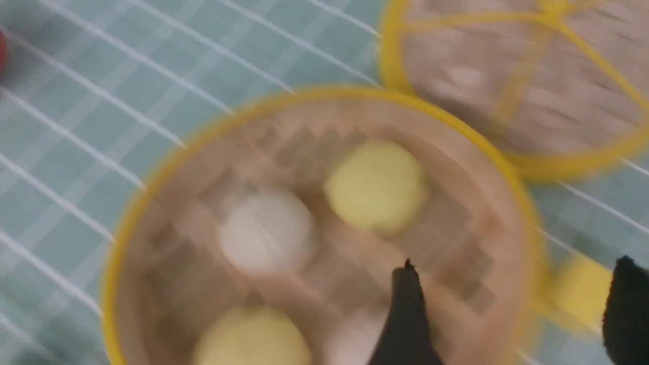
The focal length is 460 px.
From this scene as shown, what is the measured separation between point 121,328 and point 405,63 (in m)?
0.26

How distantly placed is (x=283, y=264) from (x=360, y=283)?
0.160ft

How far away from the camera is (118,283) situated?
26.8 cm

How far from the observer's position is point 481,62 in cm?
33.1

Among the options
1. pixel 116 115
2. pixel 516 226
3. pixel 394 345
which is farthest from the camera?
pixel 116 115

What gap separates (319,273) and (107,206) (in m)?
0.19

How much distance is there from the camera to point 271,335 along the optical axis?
0.27m

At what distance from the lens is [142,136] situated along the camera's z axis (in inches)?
14.85

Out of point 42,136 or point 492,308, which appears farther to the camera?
point 42,136

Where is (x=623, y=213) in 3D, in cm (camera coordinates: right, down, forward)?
(18.4, 1.4, 29.4)

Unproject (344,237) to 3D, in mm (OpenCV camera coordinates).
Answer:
(7, 30, 296)

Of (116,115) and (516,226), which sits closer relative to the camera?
(516,226)

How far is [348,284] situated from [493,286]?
84 mm

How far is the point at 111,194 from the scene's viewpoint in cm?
36.9

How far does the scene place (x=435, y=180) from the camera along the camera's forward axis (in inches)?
11.35

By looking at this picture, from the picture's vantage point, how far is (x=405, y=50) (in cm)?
35.2

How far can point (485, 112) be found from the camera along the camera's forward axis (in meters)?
0.32

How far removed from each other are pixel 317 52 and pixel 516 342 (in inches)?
10.76

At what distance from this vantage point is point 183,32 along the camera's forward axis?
1.377ft

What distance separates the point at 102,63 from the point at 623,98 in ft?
1.35

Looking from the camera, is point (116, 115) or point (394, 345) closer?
point (394, 345)

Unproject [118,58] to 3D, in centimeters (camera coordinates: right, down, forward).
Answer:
(-19.2, -11.9, 41.2)

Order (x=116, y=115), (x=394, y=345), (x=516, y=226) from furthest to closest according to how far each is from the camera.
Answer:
(x=116, y=115), (x=516, y=226), (x=394, y=345)
